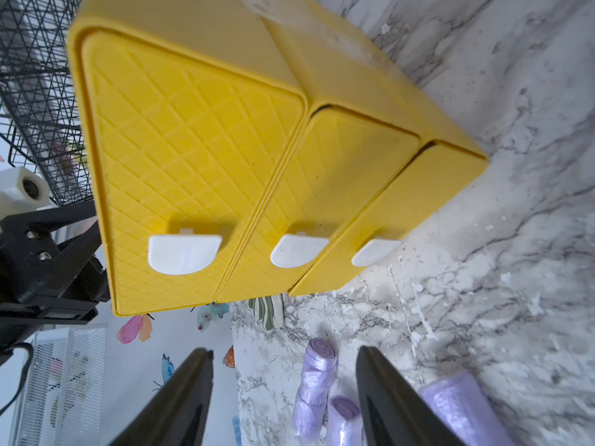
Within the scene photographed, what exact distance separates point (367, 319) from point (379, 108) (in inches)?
8.18

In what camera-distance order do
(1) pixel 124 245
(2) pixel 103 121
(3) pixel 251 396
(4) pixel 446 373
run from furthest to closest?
(3) pixel 251 396
(4) pixel 446 373
(1) pixel 124 245
(2) pixel 103 121

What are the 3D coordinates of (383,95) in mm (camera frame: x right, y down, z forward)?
(47, -66, 143)

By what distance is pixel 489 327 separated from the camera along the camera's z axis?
18.2 centimetres

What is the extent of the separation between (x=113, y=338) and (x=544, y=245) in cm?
75.0

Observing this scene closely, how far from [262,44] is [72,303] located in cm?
22.6

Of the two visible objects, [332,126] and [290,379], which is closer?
[332,126]

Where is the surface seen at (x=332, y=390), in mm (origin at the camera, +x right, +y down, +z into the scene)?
(41, 190, 309)

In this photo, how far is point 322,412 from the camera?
1.003 feet

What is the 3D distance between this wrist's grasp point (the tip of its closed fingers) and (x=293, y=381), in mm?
337

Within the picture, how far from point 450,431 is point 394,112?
12.3 centimetres

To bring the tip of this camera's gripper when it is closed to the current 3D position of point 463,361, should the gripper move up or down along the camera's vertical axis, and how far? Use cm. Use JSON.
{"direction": "down", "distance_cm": 4.5}

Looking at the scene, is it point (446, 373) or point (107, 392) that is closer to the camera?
point (446, 373)

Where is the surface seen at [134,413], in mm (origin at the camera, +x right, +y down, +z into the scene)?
(-369, 401, 537)

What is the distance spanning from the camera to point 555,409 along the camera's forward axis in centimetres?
15.6

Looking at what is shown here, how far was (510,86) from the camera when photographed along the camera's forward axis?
176mm

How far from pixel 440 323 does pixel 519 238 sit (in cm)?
8.0

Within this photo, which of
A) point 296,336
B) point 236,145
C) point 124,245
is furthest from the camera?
point 296,336

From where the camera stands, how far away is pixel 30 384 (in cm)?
43.5

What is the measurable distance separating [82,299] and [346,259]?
0.748 feet

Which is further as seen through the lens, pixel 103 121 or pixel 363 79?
pixel 363 79

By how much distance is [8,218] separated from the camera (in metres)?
0.16

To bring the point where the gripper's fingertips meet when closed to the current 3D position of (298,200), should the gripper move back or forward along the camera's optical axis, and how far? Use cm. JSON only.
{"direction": "forward", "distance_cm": 4.6}

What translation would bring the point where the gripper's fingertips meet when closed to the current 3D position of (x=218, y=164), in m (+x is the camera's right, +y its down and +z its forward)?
(-0.026, -0.073, 0.008)

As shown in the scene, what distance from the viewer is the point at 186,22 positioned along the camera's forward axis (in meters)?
0.08

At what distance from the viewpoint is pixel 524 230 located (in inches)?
6.63

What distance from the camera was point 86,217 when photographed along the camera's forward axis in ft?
0.57
